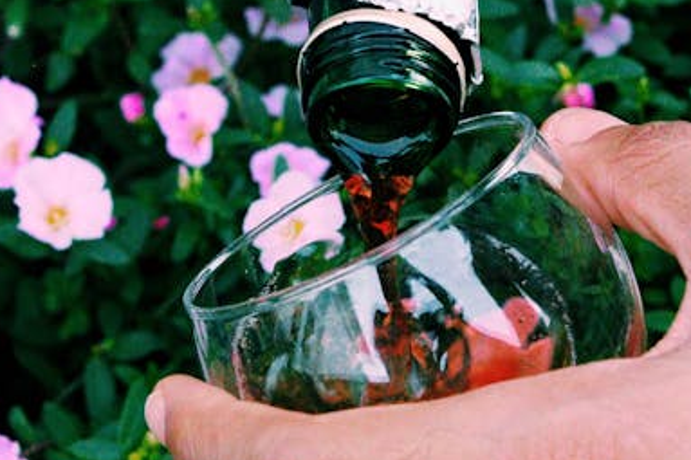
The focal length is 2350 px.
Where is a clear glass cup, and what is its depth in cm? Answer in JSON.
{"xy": [419, 293], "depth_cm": 39.6}
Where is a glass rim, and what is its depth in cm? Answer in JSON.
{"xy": [374, 251], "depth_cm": 39.0}
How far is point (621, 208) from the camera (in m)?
0.435
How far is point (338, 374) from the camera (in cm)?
40.5
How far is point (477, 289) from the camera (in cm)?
40.1
